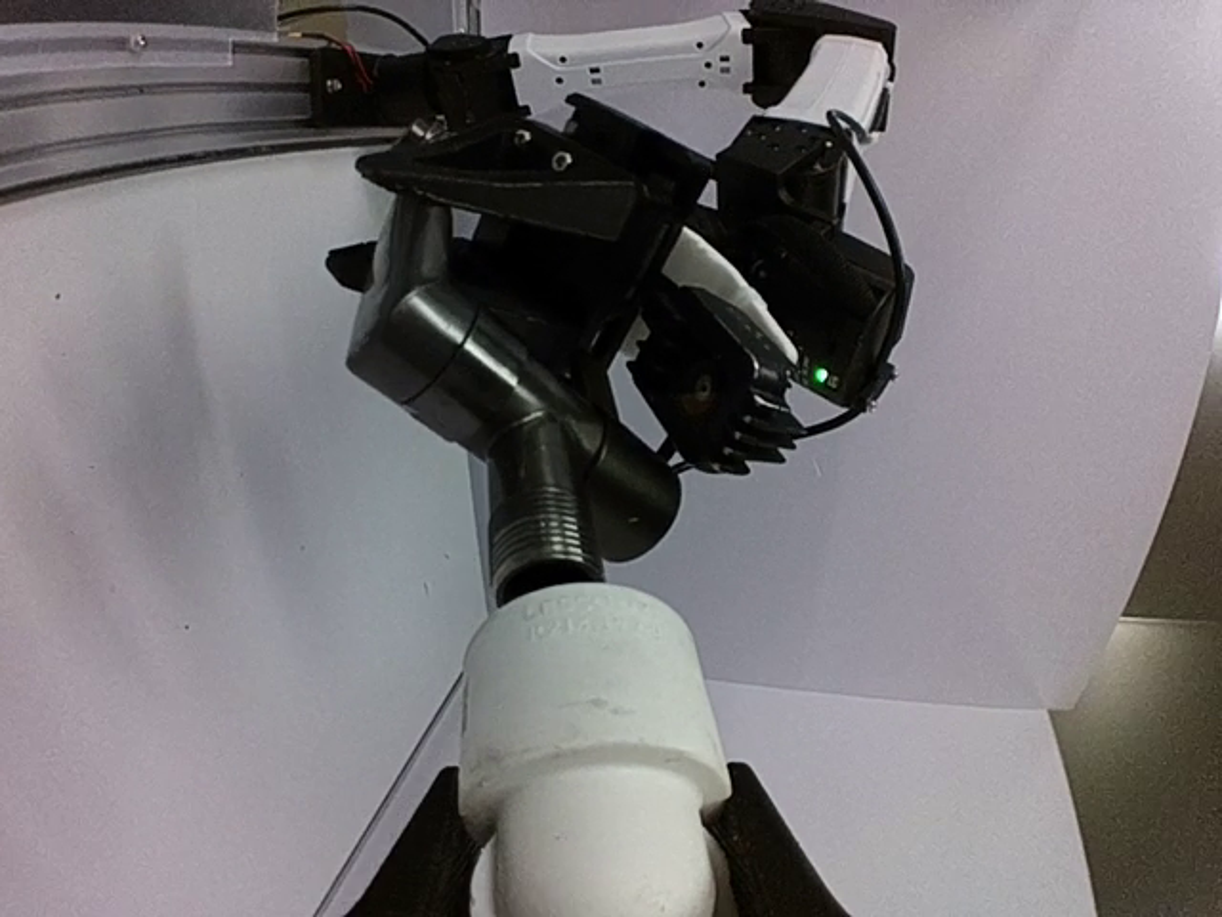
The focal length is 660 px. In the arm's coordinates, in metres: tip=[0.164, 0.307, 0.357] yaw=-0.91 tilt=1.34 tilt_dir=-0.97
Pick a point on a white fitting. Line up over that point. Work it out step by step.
White fitting: pixel (596, 774)
Going straight down, the gripper lands: left of the image
Gap right in the image: about -0.011 m, ignoring height (the point only appears right of the landing spot because of the viewpoint)
Gap up in the image: about 0.023 m
Image right, in the arm's axes = (cos(yaw), sin(yaw)) = (cos(-0.91), sin(-0.91)) = (0.614, -0.790)
Image up, in the arm's axes = (-sin(yaw), cos(yaw)) = (0.790, 0.614)
Move = gap right * image right + gap up * image up = -0.011 * (0.614, -0.790) + 0.023 * (0.790, 0.614) = (0.011, 0.023) m
Goal = tip + move = (0.164, 0.307) + (0.011, 0.023) = (0.175, 0.330) m
Distance to move = sqrt(0.011^2 + 0.023^2) = 0.025 m
Lined up to begin with (within 0.02 m)? 0.025 >= 0.02, so no
